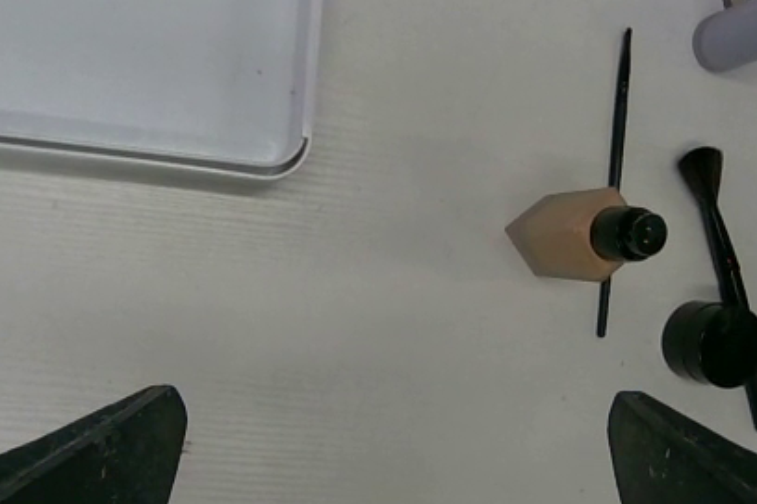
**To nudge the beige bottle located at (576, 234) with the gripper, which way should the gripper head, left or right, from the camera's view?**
right

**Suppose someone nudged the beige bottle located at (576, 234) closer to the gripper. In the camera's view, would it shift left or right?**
left

